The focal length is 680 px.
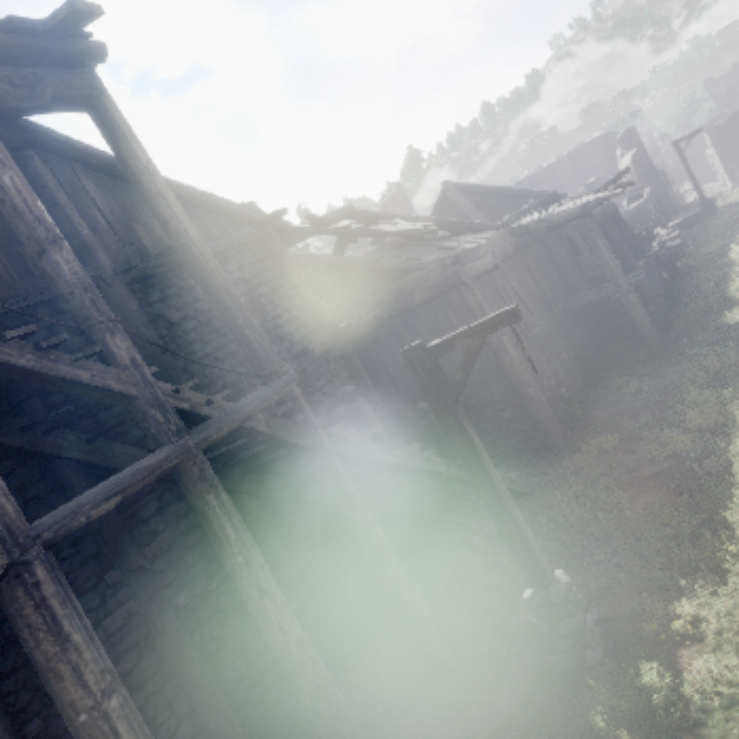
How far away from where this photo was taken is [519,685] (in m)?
9.35

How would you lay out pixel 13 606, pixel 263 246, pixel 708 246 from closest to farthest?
pixel 13 606 < pixel 263 246 < pixel 708 246

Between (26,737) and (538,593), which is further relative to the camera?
(538,593)

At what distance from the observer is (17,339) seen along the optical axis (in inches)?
274

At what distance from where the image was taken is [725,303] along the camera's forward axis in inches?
856

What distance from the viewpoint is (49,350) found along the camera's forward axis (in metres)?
7.19

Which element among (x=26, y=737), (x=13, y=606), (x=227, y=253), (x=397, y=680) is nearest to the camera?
(x=13, y=606)

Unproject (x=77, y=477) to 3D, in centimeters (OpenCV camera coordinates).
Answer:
(-399, 147, 908)

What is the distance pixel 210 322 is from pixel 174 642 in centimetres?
572

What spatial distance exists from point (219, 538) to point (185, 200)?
25.7 feet

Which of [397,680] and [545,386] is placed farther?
[545,386]

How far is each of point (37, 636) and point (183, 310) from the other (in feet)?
23.4

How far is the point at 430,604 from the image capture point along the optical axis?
40.7 feet

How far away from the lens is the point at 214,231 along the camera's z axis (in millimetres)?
13751

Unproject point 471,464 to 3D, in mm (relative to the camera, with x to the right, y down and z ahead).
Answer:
(1274, 1213, 8682)

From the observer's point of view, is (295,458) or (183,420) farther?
(295,458)

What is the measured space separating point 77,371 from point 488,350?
11.5 m

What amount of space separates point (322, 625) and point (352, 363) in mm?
5928

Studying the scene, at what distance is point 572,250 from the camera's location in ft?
84.4

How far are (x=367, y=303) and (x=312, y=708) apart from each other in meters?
11.8

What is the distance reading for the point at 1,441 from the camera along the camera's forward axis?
837cm

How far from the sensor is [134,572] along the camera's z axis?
9.18 metres

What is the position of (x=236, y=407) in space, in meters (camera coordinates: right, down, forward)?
(-1.79, 0.51, 8.95)
